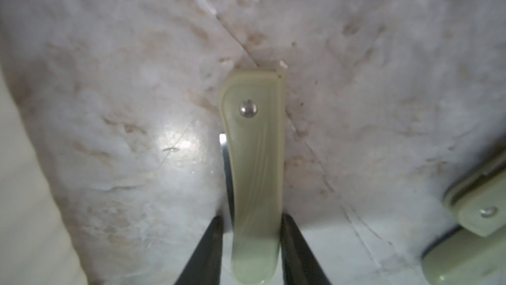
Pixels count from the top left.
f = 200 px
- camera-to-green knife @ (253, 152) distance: 2.8 inches
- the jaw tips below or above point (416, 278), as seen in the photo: above
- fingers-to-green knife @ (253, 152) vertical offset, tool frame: 1.8 inches up
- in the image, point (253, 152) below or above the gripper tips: above
